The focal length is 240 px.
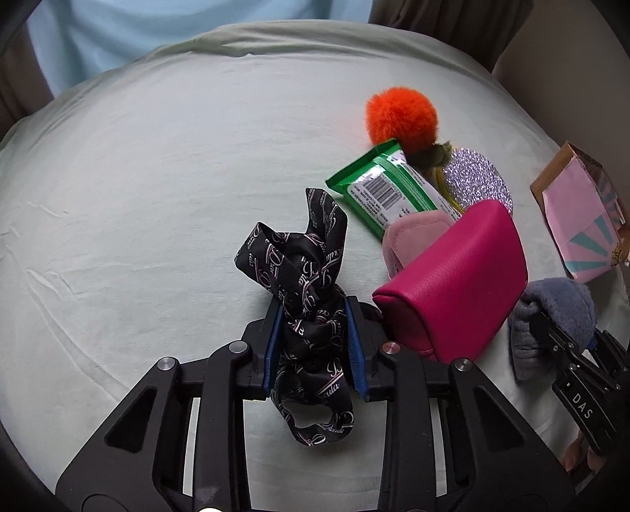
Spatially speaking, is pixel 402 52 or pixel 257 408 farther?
pixel 402 52

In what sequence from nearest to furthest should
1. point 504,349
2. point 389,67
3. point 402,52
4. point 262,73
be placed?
point 504,349
point 262,73
point 389,67
point 402,52

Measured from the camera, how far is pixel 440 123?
0.246 m

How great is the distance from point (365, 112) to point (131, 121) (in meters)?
0.276

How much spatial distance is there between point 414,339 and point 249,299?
91mm

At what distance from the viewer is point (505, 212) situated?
108mm

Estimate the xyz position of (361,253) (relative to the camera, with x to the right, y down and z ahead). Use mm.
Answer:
(32, 3, 155)

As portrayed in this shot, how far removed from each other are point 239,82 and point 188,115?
0.286 feet

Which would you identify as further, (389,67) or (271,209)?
(389,67)

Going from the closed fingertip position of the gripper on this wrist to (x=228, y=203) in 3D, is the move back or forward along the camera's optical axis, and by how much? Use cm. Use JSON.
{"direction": "forward", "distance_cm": 2.7}

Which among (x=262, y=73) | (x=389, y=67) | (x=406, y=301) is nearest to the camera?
(x=406, y=301)

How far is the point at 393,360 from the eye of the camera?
2.77 inches

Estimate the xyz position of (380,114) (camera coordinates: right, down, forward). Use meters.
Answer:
(0.062, -0.122, 0.188)

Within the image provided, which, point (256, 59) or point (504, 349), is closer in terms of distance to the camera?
point (504, 349)

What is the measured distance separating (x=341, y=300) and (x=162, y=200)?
14.5cm

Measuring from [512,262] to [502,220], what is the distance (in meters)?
0.026

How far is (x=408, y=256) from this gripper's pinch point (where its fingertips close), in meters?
0.068

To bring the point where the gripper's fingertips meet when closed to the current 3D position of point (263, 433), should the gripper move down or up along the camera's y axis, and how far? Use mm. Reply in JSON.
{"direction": "down", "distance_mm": 65}

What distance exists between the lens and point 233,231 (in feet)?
0.489

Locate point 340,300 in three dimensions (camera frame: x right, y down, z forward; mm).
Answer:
(13, 24, 113)

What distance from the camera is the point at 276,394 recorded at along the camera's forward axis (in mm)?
97

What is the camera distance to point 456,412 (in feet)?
0.165

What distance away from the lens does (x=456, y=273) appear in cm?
9.8

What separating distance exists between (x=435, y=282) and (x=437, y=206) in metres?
0.085

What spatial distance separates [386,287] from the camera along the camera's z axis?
109 mm

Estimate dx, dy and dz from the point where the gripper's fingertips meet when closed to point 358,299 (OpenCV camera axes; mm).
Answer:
(28, -5, 10)

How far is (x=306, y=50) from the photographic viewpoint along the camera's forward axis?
30.9 centimetres
